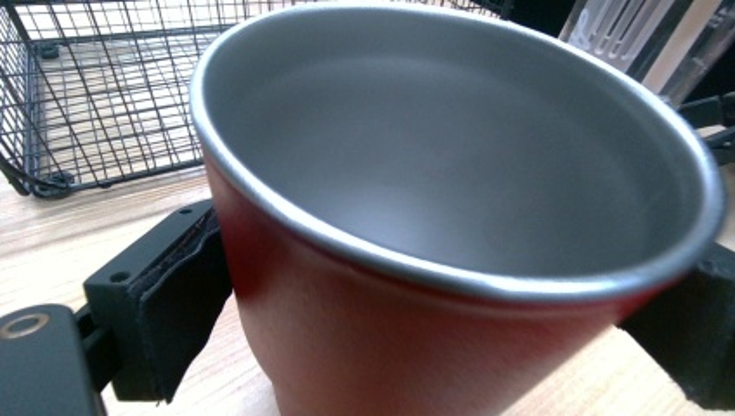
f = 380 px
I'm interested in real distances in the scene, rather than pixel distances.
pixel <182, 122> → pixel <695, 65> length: 12.1 inches.
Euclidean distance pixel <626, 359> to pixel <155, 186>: 10.4 inches.
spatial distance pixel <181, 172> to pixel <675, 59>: 11.0 inches.
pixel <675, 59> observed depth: 7.4 inches.
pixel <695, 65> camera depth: 7.4 inches.
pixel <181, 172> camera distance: 9.1 inches.
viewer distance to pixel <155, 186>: 8.6 inches.
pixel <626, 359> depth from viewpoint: 6.9 inches.
